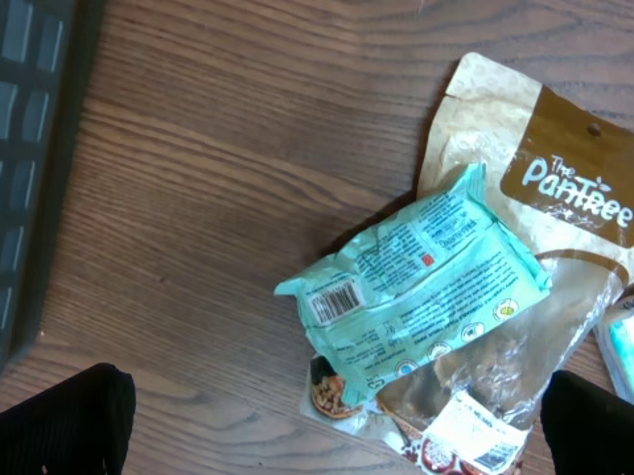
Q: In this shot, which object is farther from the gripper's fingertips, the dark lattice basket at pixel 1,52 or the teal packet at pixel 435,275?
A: the dark lattice basket
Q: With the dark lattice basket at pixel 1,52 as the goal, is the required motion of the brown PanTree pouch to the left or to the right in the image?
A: left
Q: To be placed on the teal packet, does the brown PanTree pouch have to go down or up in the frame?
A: down
